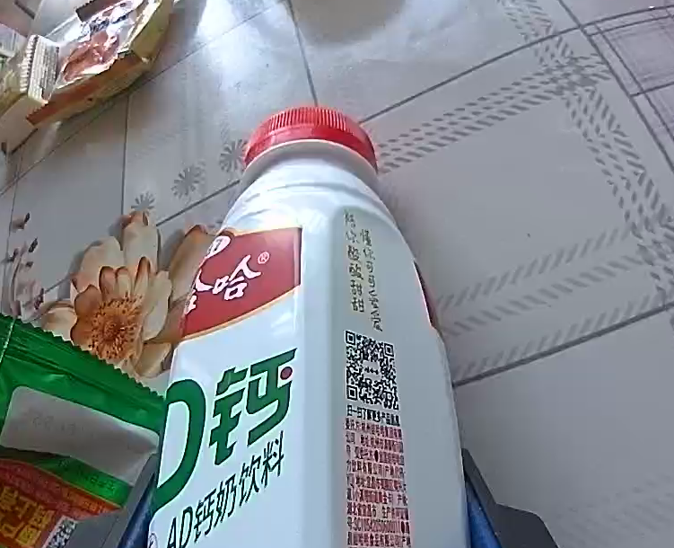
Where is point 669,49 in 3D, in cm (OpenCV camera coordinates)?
(9.0, -6.3, 12.2)

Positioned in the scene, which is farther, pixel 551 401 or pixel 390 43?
pixel 390 43

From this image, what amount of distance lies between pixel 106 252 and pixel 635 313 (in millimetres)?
171

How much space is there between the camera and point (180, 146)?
0.632 feet

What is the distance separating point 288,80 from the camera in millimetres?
179

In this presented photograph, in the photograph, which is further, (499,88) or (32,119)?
(32,119)

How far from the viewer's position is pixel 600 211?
116 millimetres

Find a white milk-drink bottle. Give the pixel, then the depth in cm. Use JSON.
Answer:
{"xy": [301, 478], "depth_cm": 7.4}

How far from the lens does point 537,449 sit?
103 millimetres

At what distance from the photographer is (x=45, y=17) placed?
0.476m

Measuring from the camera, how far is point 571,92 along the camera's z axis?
13.1 cm

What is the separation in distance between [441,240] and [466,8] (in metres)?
0.082

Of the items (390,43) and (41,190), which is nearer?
(390,43)

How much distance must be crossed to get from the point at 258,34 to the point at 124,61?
0.069m

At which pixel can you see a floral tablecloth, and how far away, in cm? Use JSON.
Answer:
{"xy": [615, 172], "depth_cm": 11.8}

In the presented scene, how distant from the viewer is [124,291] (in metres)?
0.177

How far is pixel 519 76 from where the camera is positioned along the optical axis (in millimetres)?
140

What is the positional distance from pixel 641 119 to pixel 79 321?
0.188 m

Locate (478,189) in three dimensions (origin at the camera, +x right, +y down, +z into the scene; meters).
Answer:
(0.035, -0.021, 0.132)
